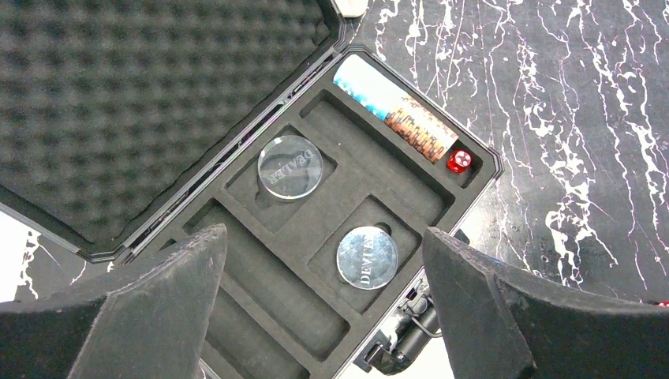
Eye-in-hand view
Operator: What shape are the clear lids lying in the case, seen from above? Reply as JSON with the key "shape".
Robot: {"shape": "round"}
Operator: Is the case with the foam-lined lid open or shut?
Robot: The case is open.
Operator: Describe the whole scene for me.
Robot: A dark case with a bumpy foam-lined lid sits on a black surface with white marbled veins. Its compartments hold two clear discs, a small red die and a patterned strip in blue, white and orange-brown. Two dark gripper fingers reach in from the bottom of the view.
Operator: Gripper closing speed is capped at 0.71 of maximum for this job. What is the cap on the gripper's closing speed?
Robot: The gripper's closing speed is capped at 0.71 of maximum.
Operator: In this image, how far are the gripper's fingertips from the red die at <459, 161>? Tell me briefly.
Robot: From the fingertips, the distance to the red die at <459, 161> comes to 244 mm.
